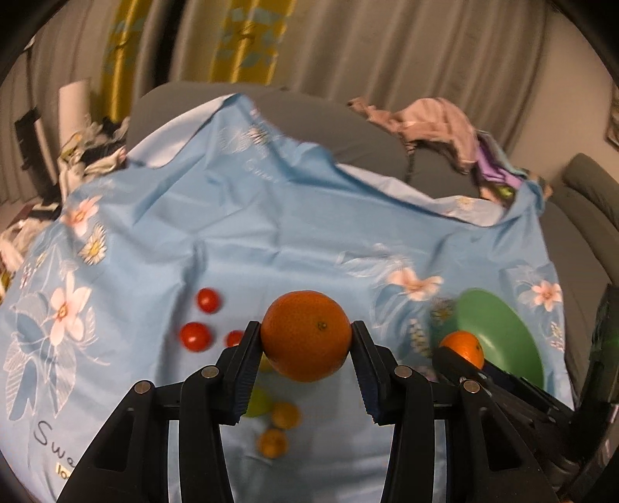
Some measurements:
**Question:** Does this frame include the green bowl? Reply YES or NO.
**Answer:** YES.

**Question:** At which pixel can you see the blue floral cloth, and how far away, in mm? It may not be in the frame, in which case answer "N/A".
**Answer:** column 251, row 232, 320 millimeters

**Question:** I need the actual distance from the point at column 187, row 301 to the point at column 383, row 382, not the on-screen one. (Unit: mm)
**Answer:** 230 millimeters.

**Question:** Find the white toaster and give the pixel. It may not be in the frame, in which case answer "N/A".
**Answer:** N/A

**Question:** Find a grey sofa and give the pixel. It may not be in the frame, in which case answer "N/A".
**Answer:** column 309, row 120

